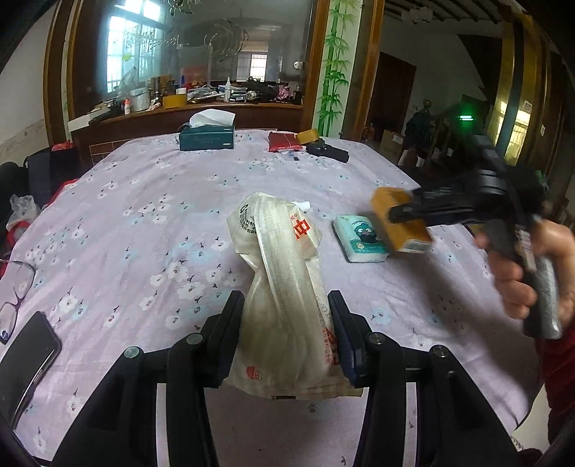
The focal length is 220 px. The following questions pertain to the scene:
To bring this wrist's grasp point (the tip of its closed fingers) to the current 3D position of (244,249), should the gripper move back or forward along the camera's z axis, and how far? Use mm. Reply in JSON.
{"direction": "back", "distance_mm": 20}

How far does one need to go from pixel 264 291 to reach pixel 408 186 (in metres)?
0.501

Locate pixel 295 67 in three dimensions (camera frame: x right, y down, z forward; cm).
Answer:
(4.3, -79.3, 79.5)

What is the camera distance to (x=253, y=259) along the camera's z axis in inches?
4.27

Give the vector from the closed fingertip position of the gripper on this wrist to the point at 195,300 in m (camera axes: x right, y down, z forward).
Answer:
(-0.086, 0.024, 0.061)

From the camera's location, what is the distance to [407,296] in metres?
0.218

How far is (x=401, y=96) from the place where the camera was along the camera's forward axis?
355.4 cm

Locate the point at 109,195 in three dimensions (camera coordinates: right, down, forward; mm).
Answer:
(-330, -81, 309)

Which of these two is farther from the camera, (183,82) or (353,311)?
(183,82)

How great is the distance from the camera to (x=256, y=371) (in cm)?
8.7

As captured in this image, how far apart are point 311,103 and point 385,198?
0.767 meters

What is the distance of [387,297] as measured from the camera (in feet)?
0.706

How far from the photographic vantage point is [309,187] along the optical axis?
1.280 feet

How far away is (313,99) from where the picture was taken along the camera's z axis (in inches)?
31.69

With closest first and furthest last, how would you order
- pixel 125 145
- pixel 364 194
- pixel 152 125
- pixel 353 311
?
1. pixel 353 311
2. pixel 364 194
3. pixel 125 145
4. pixel 152 125

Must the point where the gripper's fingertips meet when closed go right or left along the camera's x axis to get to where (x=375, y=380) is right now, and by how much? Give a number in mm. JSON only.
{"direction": "right", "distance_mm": 29}

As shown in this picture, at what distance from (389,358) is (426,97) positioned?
5.491 metres

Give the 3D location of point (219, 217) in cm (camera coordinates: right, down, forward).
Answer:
(-9.1, -2.9, 29.3)

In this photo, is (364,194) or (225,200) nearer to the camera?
(225,200)

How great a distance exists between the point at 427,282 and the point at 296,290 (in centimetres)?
22.8

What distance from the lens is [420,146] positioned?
8.087ft

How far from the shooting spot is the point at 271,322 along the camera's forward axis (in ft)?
0.300

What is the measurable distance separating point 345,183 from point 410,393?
0.386 metres

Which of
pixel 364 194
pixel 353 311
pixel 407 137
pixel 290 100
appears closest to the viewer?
pixel 353 311

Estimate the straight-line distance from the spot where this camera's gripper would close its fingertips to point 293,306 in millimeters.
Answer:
41

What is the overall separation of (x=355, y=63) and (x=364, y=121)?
1.038 ft

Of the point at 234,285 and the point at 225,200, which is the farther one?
the point at 225,200
